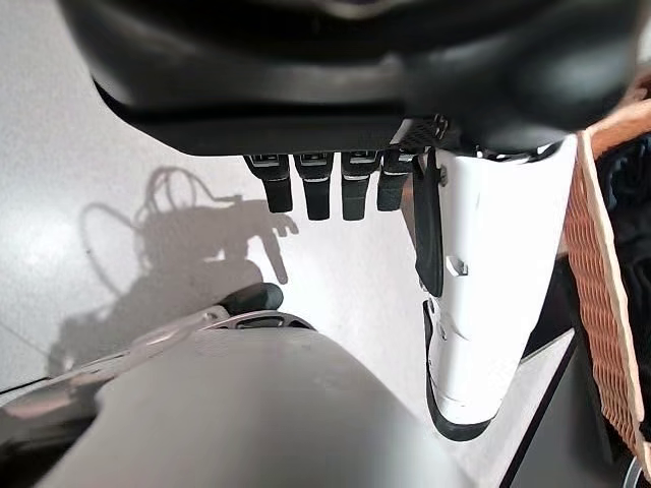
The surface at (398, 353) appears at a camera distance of 56.4 cm.
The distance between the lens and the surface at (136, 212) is 48.6 cm.
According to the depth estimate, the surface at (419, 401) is 57.1 cm from the camera.
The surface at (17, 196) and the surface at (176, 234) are 21.3 cm apart.
